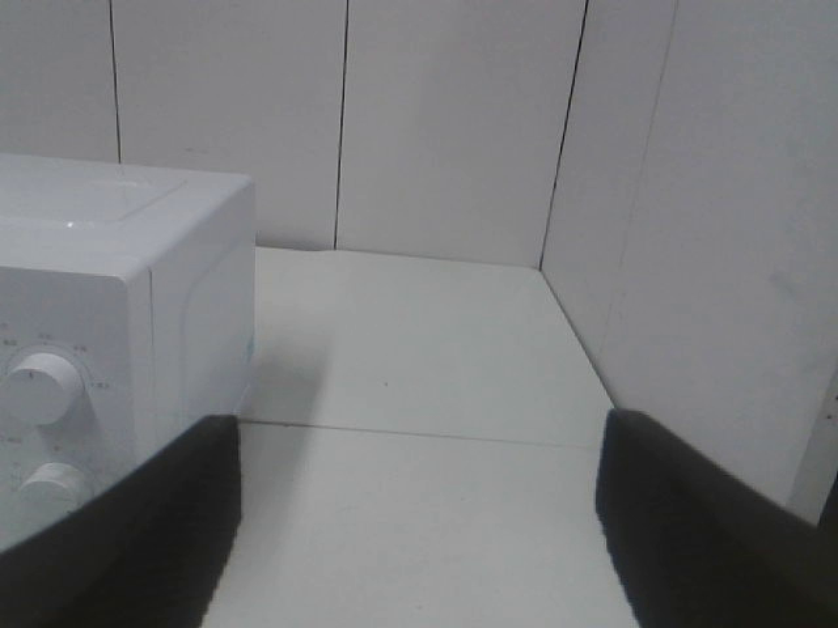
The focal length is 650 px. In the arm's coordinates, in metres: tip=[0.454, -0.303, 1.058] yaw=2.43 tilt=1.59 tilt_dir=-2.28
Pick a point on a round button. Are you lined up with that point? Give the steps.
Round button: pixel (42, 389)
Going straight down, the gripper lands: below the image
Offset right in the image ≈ -0.185 m
Offset up in the image ≈ 0.219 m
Image right, in the arm's axes = (cos(yaw), sin(yaw)) = (cos(2.43), sin(2.43)) = (-0.757, 0.653)
Image up, in the arm's axes = (-sin(yaw), cos(yaw)) = (-0.653, -0.757)
Move = offset right * image right + offset up * image up = -0.185 * (-0.757, 0.653) + 0.219 * (-0.653, -0.757) = (-0.003, -0.287) m
New position = tip + move = (0.454, -0.303) + (-0.003, -0.287) = (0.451, -0.590) m
Distance to move = sqrt((-0.003)^2 + (-0.287)^2) = 0.287 m
Lined up (within 0.02 m)? 0.287 >= 0.02, so no
